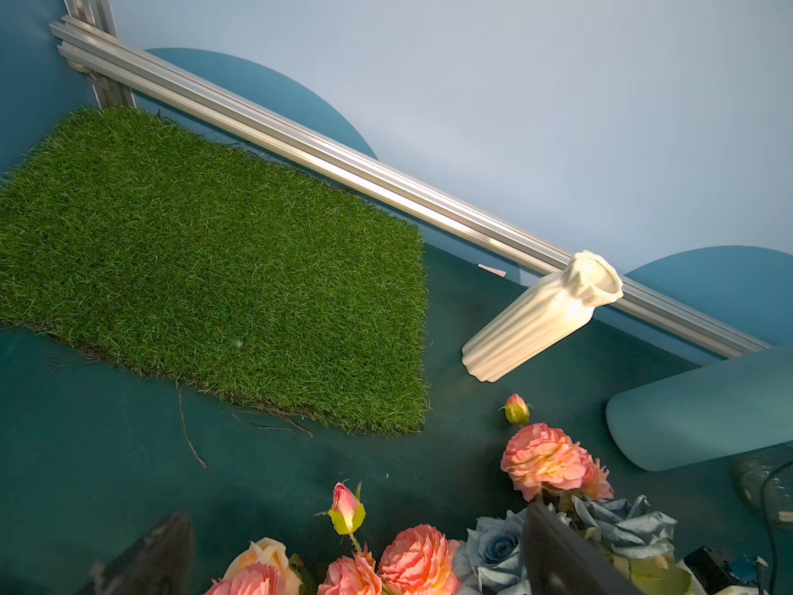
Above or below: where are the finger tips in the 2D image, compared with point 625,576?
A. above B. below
A

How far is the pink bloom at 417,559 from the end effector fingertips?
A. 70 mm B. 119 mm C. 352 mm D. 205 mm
D

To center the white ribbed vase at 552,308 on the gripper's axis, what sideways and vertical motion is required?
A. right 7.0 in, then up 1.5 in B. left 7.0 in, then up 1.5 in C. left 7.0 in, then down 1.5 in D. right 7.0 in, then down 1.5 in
D

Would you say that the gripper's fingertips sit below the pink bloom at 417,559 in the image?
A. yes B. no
B

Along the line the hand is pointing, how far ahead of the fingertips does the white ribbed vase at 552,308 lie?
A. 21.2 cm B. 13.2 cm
A

